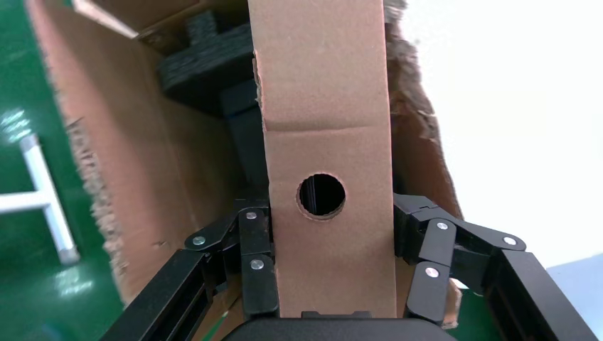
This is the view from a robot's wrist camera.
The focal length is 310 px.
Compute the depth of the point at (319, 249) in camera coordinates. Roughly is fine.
0.13m
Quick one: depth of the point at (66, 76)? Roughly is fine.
0.28m
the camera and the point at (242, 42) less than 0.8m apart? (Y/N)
Y
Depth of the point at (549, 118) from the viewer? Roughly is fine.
0.37m
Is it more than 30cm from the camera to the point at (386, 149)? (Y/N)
N
